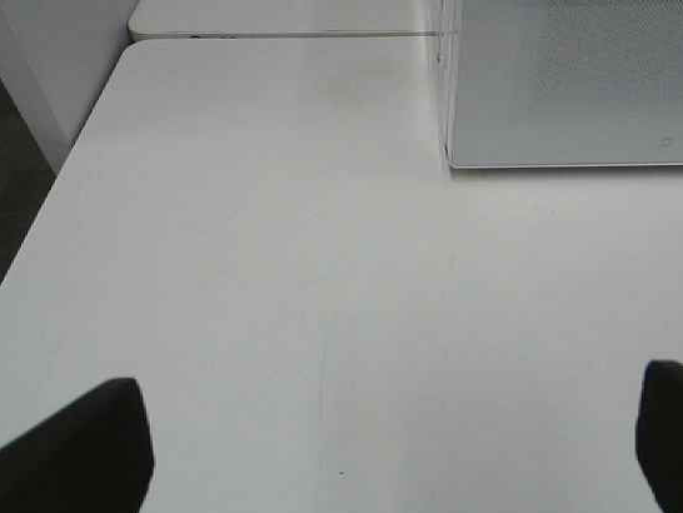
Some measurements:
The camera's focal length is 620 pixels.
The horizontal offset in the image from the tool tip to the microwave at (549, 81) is 4.8in right.
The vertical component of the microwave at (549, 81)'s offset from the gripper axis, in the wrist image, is 1.6in up.
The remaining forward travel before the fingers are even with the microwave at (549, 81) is 15.2in.
